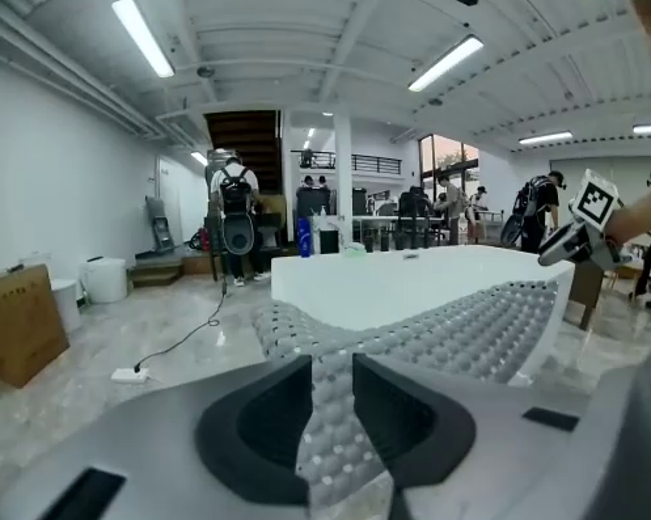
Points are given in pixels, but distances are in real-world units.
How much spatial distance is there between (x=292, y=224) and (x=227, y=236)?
4.766ft

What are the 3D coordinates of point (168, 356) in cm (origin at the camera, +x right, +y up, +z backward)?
(-101.7, -62.1, -100.9)

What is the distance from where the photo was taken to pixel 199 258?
284.4 cm

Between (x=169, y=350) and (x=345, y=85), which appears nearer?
(x=169, y=350)

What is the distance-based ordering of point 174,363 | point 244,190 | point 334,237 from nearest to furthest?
point 174,363
point 244,190
point 334,237

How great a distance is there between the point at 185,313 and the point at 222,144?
130.01 inches

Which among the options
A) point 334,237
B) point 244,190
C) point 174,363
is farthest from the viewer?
point 334,237

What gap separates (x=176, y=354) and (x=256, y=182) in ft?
6.492

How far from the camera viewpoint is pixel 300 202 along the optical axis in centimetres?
335.4

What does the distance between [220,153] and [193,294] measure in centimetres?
233.6

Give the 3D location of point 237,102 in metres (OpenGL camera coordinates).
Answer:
(-1.461, 2.594, -2.618)

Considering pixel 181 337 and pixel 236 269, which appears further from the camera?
pixel 236 269

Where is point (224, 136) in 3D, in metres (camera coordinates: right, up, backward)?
(-1.964, 2.388, -3.256)

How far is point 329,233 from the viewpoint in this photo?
282.0 cm

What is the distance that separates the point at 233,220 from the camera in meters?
2.119

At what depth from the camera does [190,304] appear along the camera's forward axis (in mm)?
1796

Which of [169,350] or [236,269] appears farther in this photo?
[236,269]

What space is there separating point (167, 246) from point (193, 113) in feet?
8.622

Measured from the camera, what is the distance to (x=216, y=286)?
7.690ft

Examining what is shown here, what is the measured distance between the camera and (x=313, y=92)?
2697mm

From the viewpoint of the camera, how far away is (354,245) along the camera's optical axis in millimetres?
998

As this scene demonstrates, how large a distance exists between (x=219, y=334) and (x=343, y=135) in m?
3.257

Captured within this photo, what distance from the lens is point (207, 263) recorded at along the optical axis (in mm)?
2868
